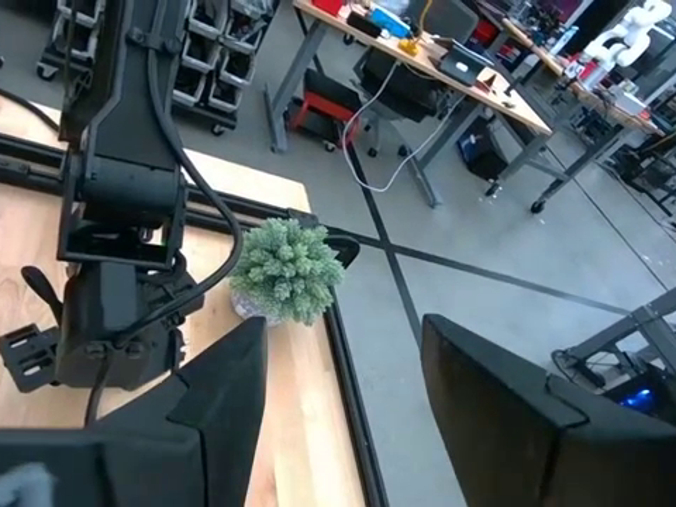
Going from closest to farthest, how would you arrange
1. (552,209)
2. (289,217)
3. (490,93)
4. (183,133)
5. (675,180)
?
(289,217)
(183,133)
(490,93)
(552,209)
(675,180)

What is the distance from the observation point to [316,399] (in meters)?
0.595

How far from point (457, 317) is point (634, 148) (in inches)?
175.48

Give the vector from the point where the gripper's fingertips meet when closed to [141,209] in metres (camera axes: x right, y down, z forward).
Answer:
(-0.134, -0.049, 0.188)

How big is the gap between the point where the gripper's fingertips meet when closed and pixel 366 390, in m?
1.783

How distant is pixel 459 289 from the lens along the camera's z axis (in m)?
2.684

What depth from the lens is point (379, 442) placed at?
1679 millimetres

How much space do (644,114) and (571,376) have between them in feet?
7.360

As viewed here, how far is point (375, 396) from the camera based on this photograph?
5.958ft

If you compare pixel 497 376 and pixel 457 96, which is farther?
pixel 457 96

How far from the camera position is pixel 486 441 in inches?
3.02

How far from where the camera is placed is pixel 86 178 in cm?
27.1

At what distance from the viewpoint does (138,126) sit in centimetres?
29.1

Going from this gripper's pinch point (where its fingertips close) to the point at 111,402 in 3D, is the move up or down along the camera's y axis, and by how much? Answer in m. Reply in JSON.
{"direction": "down", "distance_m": 0.136}

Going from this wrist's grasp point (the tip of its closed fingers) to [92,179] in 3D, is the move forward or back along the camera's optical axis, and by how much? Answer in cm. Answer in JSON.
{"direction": "forward", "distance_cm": 16.4}

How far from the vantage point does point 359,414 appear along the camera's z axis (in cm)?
59.5

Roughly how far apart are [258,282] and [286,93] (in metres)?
2.360

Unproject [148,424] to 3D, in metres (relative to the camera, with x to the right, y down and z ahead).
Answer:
(-0.024, 0.022, 0.056)

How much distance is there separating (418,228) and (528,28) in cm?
252.5

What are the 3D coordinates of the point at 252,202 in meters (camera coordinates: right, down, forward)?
(-0.146, -0.088, 0.769)

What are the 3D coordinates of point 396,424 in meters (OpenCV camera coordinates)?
(0.224, 0.665, 1.784)

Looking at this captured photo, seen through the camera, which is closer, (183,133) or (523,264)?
(183,133)

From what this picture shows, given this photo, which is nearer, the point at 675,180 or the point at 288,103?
the point at 288,103

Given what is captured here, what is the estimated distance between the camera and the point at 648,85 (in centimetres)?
440.9

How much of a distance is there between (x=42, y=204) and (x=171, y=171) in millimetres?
365

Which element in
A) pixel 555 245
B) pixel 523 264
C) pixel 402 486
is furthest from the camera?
pixel 555 245

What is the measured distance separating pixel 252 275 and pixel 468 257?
262.3 centimetres
